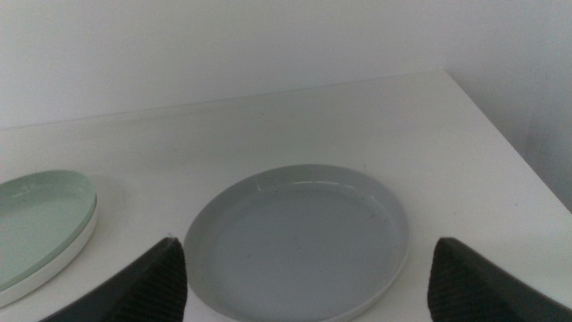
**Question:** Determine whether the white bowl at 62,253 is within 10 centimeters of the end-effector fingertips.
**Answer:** no

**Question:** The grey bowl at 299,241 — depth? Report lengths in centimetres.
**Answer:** 34.2

